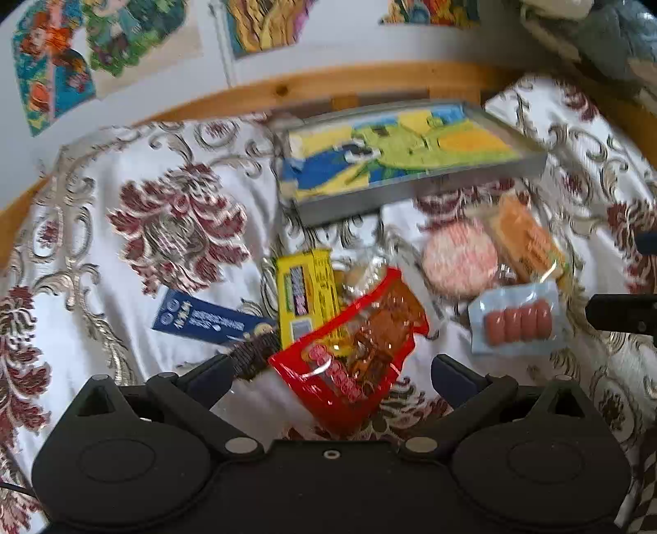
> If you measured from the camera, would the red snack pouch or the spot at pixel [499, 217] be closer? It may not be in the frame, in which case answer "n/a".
the red snack pouch
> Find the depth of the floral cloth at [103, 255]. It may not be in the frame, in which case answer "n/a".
0.251 m
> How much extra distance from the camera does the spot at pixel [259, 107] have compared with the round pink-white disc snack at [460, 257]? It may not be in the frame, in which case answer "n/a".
0.202 m
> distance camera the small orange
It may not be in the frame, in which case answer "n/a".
n/a
